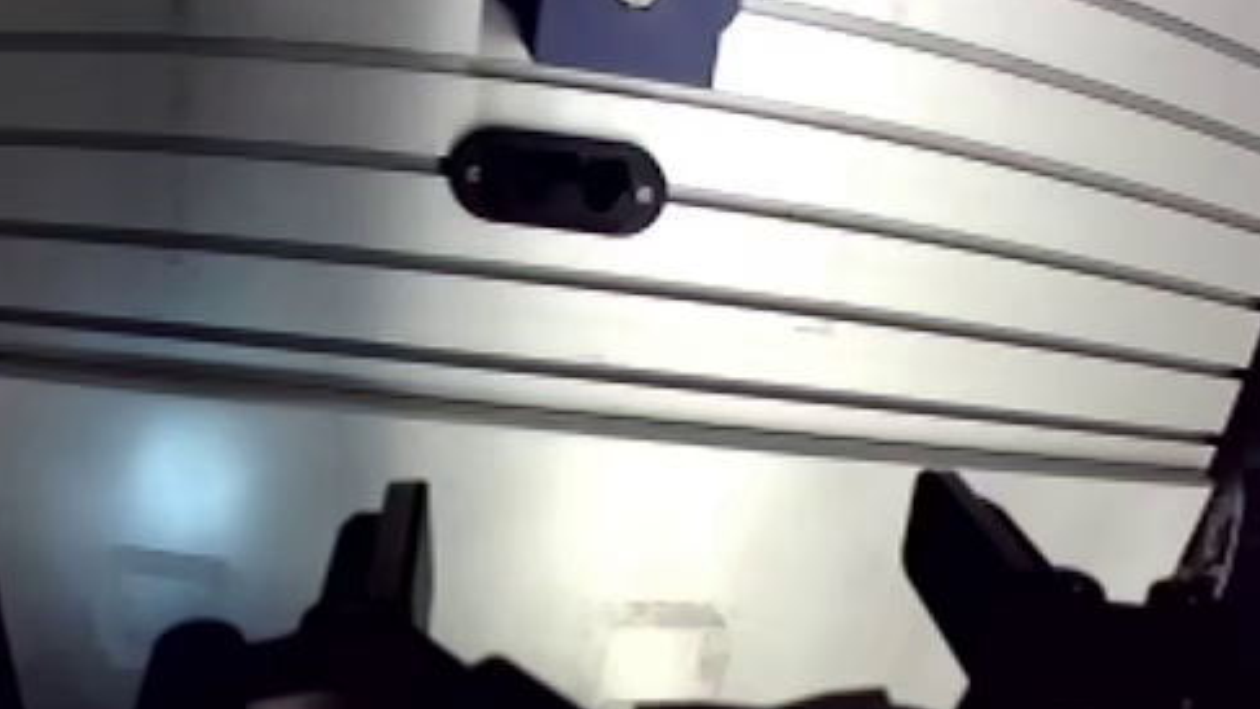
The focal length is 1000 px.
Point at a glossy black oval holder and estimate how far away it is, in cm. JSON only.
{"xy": [560, 182], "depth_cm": 45.7}
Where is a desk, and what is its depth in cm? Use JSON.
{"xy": [754, 511], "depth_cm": 54.9}
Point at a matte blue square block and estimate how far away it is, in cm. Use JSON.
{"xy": [575, 11], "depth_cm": 37.2}
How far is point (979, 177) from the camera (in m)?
0.47
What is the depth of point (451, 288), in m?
0.50
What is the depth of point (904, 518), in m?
0.55
